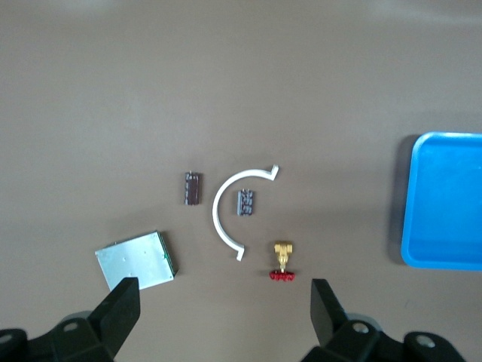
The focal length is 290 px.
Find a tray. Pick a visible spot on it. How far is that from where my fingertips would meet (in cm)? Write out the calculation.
Where the fingertips would meet: pixel (225, 294), depth ≈ 16.4 cm
Tray: pixel (442, 225), depth ≈ 58.6 cm
Ahead = object depth - fingertip depth = 58.6 - 16.4 = 42.2 cm
Right of the fingertips ≈ 41.4 cm
Down from the fingertips ≈ 2.2 cm
Total distance = sqrt(ahead^2 + right^2 + down^2) = sqrt(42.2^2 + 41.4^2 + 2.2^2) = 59.2 cm
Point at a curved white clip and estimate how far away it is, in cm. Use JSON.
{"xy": [261, 173], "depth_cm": 55.6}
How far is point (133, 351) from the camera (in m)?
0.626
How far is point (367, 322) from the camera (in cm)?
10.8
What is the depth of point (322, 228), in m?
0.592
